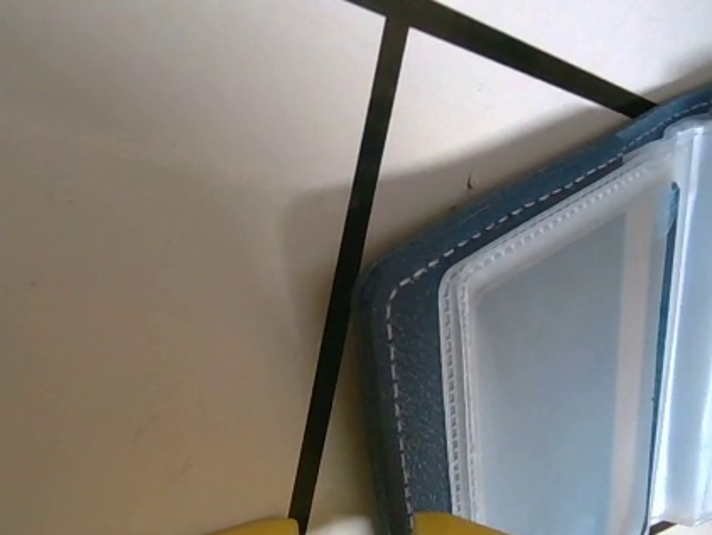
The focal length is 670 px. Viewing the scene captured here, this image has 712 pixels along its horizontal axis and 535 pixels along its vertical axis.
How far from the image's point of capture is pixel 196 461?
77 millimetres

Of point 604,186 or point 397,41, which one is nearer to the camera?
point 397,41

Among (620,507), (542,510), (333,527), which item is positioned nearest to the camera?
(333,527)

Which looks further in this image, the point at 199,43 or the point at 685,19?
the point at 685,19

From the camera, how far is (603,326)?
0.368 feet

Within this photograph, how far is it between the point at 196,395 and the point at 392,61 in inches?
1.80

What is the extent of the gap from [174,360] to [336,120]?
0.03m

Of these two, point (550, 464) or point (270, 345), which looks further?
point (550, 464)

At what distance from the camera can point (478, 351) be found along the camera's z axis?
0.09 meters

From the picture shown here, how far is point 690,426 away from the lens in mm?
146

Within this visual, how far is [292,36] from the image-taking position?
0.07 m

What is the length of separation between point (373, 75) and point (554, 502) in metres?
0.08

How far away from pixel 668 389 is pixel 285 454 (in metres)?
0.09

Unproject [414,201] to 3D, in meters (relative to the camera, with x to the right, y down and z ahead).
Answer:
(0.008, -0.009, 0.090)

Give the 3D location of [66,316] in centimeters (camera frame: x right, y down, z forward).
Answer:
(-2.8, 0.5, 6.3)

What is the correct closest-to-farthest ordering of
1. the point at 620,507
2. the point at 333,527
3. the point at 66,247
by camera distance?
the point at 66,247 → the point at 333,527 → the point at 620,507

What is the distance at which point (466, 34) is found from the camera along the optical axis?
0.09 metres

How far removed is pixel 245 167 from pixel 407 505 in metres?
0.05

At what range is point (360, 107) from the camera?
80 mm

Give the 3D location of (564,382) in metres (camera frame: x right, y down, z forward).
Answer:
(0.034, 0.019, 0.108)

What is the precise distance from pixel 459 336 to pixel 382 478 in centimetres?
2.2

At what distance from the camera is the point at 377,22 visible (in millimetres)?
79

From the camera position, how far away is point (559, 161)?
10.6 centimetres
